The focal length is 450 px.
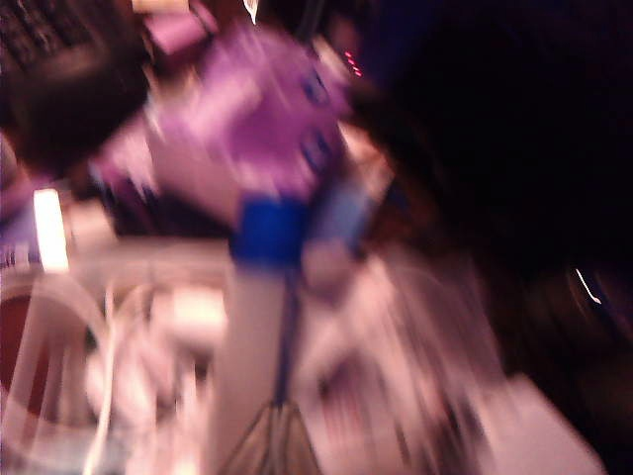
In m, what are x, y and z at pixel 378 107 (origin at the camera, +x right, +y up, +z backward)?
(0.052, 0.119, -0.416)

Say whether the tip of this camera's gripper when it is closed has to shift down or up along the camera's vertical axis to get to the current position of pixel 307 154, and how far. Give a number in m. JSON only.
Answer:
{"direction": "up", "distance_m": 0.095}

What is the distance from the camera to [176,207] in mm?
334

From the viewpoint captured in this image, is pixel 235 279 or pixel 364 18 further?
pixel 364 18

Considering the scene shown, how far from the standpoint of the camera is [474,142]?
16.70 inches

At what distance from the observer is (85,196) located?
0.338 metres

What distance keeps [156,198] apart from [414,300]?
20.4cm

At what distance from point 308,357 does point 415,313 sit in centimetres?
6.5

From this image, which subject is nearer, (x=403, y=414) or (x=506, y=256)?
(x=403, y=414)

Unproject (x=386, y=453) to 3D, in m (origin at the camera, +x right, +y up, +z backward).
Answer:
(0.035, -0.119, -0.246)

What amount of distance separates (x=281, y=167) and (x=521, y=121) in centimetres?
27.9

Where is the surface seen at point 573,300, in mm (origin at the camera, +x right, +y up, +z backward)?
(177, -45, -318)

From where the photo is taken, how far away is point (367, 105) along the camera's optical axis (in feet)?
1.353

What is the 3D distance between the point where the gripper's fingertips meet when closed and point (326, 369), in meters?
0.148

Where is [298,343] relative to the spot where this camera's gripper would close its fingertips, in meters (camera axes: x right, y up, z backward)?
(-0.004, -0.019, -0.139)

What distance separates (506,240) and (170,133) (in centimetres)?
28.5

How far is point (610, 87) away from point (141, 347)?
1.725ft

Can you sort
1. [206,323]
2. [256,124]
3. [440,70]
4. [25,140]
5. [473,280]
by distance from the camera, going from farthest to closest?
[440,70], [25,140], [256,124], [206,323], [473,280]

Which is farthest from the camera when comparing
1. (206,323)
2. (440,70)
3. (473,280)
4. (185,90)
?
(440,70)

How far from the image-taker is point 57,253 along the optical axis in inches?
12.16

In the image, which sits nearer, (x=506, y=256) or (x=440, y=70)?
(x=506, y=256)

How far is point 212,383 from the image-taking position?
8.56 inches

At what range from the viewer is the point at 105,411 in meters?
0.218

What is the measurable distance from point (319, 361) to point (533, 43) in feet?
1.480

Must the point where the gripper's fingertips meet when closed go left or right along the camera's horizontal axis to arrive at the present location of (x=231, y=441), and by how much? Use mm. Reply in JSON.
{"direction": "left", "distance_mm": 33}

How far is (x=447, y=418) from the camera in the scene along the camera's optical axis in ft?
0.728

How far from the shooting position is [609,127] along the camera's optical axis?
0.463 meters
